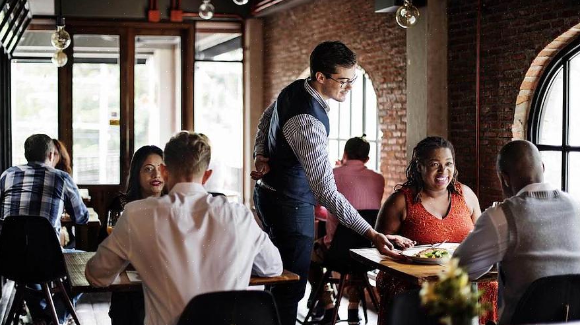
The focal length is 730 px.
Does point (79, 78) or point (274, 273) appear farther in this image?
point (79, 78)

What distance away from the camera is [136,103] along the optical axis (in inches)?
408

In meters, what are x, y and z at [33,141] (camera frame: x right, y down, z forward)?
(-1.87, -0.15, 5.34)

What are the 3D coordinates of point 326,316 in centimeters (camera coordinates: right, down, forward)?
(30, 126, 602)

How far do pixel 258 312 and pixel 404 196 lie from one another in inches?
72.9

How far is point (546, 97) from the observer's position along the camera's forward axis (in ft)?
18.0

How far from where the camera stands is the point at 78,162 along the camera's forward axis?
33.2 feet

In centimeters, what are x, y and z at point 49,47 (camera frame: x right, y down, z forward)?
(-328, -156, 998)

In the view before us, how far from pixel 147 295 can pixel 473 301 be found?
1357 millimetres

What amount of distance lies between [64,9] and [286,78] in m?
3.11

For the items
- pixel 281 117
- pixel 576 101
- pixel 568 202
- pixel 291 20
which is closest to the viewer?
pixel 568 202

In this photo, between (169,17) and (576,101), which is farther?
(169,17)

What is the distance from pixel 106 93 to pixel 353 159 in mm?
5119

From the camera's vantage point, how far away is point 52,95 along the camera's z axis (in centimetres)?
1006

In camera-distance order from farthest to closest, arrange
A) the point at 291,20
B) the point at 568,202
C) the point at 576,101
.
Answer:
the point at 291,20 → the point at 576,101 → the point at 568,202

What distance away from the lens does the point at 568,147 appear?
17.3 ft

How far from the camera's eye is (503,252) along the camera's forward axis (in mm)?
2945

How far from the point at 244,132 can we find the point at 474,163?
17.2ft

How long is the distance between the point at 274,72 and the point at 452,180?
6.25m

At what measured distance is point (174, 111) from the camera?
35.0 feet

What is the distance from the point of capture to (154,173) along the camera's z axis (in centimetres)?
432

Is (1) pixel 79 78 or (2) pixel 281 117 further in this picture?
(1) pixel 79 78

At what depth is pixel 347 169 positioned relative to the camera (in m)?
6.18
